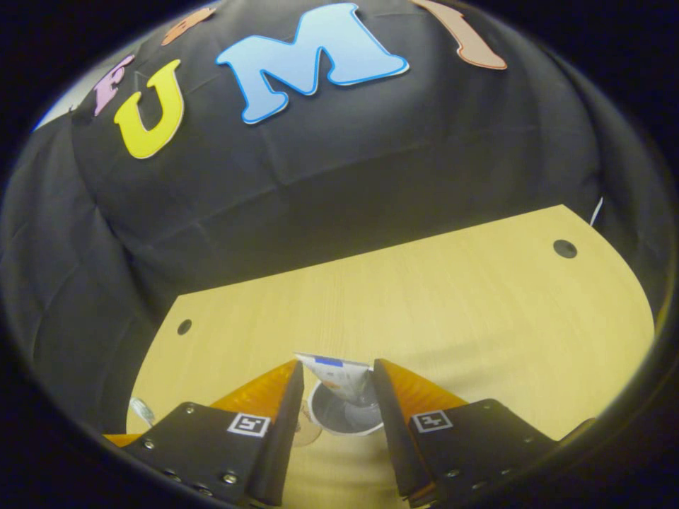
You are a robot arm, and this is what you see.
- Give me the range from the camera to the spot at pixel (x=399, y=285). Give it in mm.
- approximately 357 mm
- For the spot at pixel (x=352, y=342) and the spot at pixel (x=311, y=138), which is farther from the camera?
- the spot at pixel (x=311, y=138)
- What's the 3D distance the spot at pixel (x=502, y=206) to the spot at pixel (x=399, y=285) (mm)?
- approximately 325 mm
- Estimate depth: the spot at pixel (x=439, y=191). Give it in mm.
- approximately 414 mm
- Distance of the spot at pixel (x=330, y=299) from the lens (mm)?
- approximately 370 mm
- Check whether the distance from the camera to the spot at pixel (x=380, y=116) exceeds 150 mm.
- yes
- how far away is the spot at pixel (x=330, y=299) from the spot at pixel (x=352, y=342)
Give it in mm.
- approximately 103 mm
